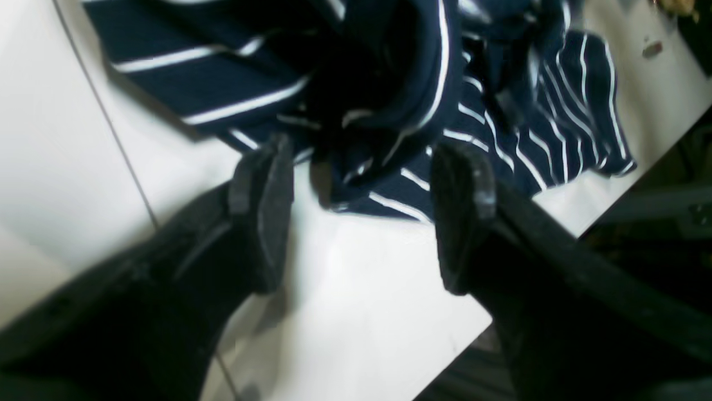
Q: Quick one: depth of the spot at 511,118, in cm?
A: 26 cm
Q: Quick one: depth of the spot at 366,312, in cm?
A: 20 cm
Q: Quick one: depth of the spot at 593,200, in cm?
A: 32 cm
Q: Quick one: depth of the spot at 310,203, in cm?
A: 19 cm
Q: Quick one: depth of the spot at 263,49, in cm?
A: 16 cm
